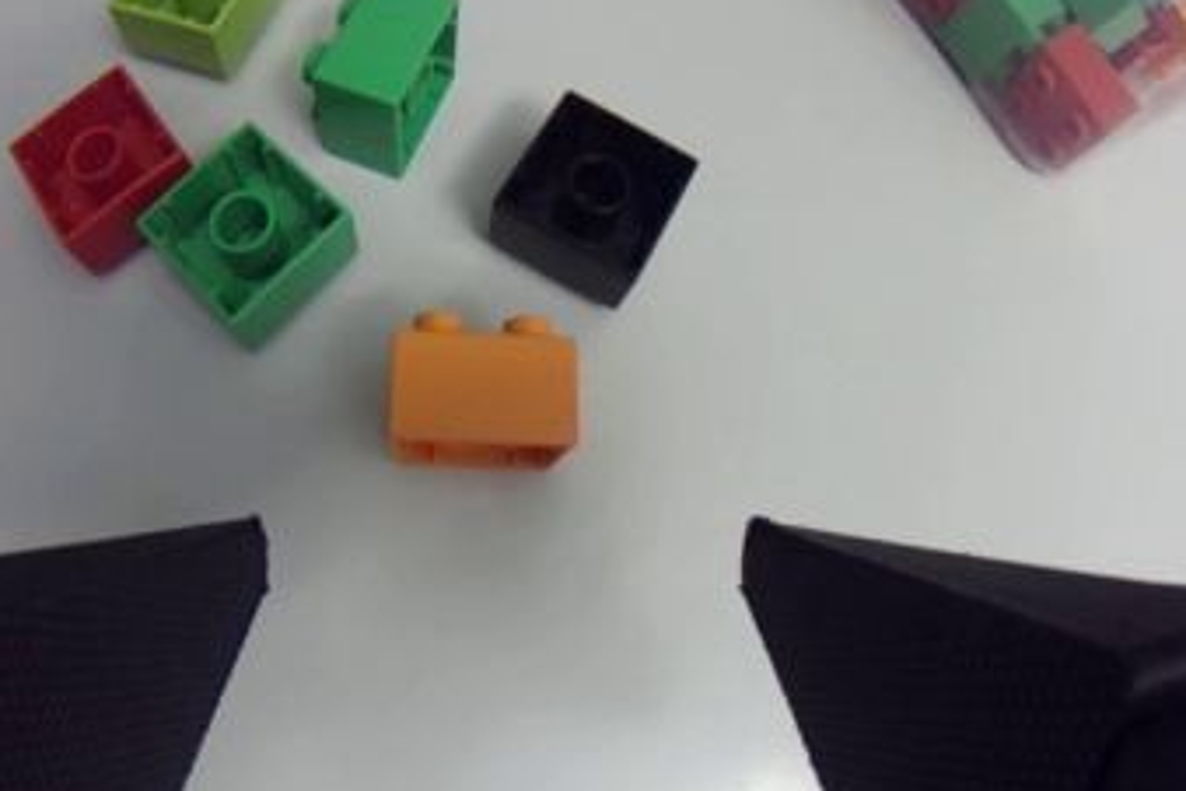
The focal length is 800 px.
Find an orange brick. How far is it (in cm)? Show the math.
Pixel: (481, 393)
Opposite edges: (386, 390), (575, 390)
Size in pixels = 575 - 386 = 189 px
Real size ≈ 3.1 cm
Depth = focal length × real size / size in pixels = 800 × 3.1 / 189 = 13.1 cm
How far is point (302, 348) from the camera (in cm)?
16.2
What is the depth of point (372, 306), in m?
0.166
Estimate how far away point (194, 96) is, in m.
0.177
